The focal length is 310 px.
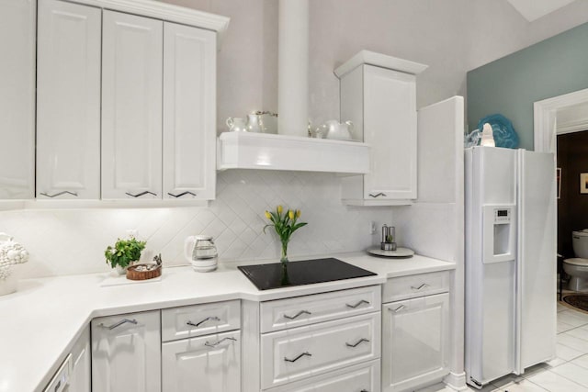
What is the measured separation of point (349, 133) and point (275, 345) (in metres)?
1.44

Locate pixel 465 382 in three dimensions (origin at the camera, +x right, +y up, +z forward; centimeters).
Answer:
(124, -135, 226)

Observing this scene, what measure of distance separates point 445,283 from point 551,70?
6.89 ft

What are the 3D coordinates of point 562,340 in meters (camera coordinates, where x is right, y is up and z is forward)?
(2.53, -1.36, 2.95)

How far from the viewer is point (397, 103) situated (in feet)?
8.00

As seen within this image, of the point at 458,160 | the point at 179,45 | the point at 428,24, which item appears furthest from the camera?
the point at 428,24

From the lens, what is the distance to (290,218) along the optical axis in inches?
88.7

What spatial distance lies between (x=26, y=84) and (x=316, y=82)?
6.05ft

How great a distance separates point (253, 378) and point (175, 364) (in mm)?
399

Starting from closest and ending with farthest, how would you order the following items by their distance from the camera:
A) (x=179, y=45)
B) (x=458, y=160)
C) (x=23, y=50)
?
(x=23, y=50), (x=179, y=45), (x=458, y=160)

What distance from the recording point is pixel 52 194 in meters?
1.53

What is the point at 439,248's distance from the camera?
236 cm

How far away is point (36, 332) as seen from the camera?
44.7 inches

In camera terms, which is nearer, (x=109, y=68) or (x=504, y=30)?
(x=109, y=68)

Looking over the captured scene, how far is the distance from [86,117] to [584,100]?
3.50m

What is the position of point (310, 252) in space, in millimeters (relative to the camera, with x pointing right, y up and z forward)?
(136, -456, 2502)

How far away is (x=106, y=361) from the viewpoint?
1387mm

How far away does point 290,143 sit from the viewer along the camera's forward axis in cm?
196

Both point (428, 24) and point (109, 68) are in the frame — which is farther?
point (428, 24)

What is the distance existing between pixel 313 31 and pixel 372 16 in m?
0.65

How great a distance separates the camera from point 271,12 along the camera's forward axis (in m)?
2.39

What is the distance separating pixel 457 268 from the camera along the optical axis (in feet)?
7.36
